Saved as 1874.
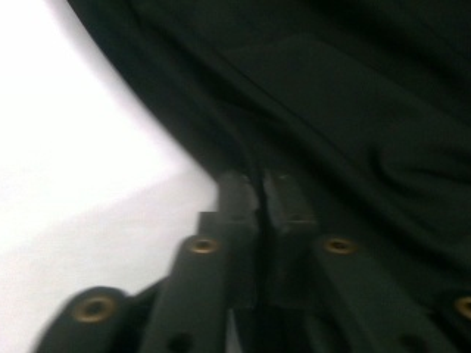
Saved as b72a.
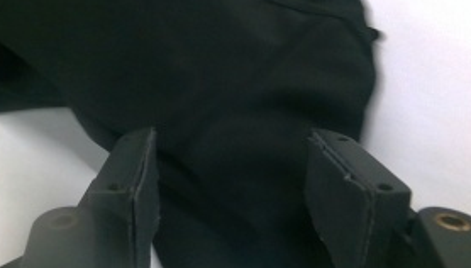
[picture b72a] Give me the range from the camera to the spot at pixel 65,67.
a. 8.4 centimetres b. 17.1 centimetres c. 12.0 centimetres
b
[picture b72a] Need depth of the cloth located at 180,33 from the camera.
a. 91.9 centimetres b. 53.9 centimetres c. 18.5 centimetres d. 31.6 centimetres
c
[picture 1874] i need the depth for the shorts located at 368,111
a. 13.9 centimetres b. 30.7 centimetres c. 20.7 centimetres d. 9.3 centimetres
a
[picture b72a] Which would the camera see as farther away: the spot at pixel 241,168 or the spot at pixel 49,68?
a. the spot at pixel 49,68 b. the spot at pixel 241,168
a
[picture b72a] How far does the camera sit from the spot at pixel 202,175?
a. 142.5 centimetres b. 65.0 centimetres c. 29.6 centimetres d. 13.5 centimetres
d
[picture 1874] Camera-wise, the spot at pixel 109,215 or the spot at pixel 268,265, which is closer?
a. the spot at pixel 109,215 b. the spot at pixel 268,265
b
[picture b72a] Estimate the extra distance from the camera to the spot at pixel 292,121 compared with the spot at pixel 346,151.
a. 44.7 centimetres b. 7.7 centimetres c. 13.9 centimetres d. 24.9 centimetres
b
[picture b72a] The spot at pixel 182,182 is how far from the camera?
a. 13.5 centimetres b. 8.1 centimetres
a
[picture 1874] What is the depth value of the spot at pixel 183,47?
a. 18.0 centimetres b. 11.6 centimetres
b
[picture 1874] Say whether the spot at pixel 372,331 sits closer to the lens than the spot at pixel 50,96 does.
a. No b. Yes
b
